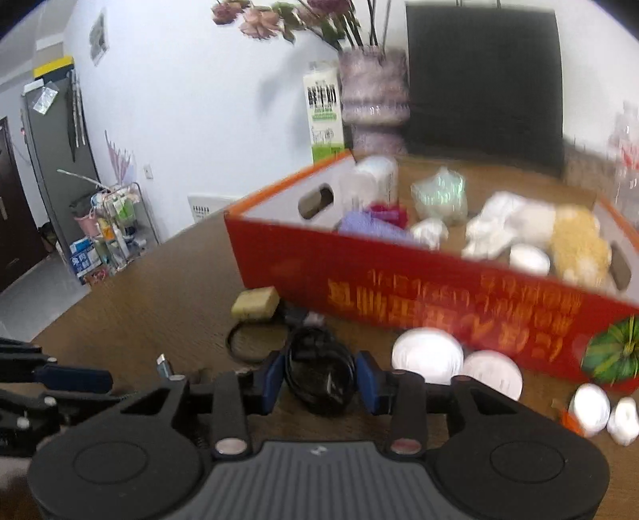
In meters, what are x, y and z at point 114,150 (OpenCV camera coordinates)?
(-1.336, -0.896, 1.436)

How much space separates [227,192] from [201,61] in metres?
0.50

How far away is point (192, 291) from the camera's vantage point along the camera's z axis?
268 millimetres

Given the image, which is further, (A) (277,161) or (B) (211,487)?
(A) (277,161)

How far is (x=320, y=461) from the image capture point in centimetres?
5.2

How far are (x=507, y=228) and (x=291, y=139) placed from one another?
639mm

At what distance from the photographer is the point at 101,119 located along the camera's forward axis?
1375mm

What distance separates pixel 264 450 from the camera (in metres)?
0.06

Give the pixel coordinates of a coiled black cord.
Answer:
[320,368]

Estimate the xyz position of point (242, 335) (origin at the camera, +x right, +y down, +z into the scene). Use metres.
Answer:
(-0.058, 0.034, 0.212)

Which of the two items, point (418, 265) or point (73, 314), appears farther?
point (73, 314)

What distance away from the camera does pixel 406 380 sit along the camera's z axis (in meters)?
0.09

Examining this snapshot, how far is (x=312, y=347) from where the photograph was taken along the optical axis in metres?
0.15

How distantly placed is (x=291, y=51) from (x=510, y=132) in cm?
54.6

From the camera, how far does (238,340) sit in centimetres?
20.9

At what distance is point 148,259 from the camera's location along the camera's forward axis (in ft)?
1.13

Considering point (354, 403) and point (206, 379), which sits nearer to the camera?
point (354, 403)

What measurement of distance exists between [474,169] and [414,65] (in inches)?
9.07
